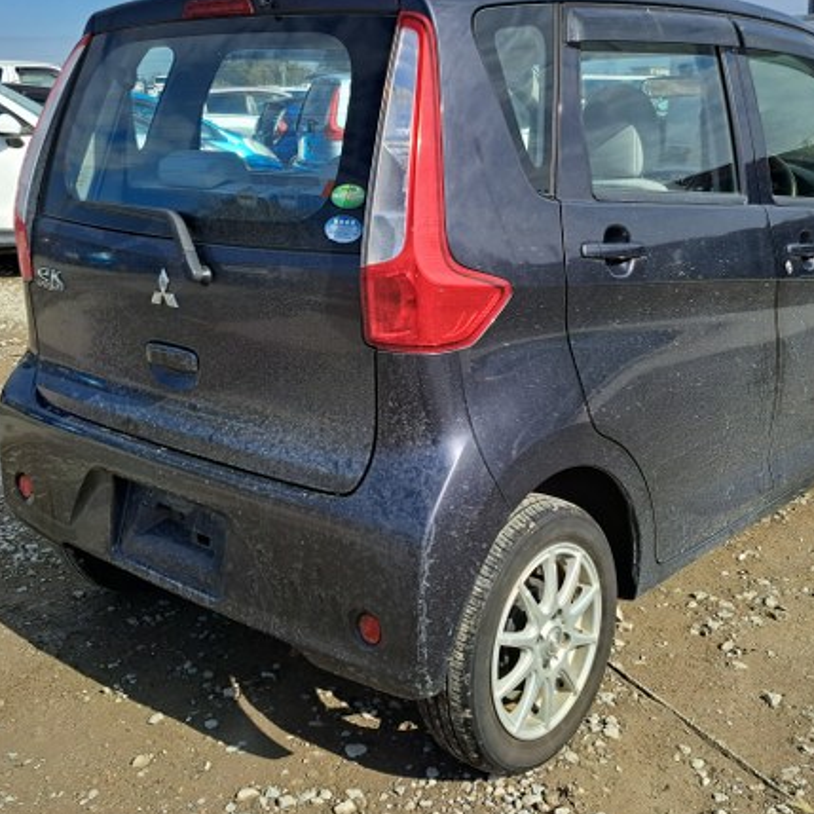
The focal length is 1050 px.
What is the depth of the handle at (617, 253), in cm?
199.4
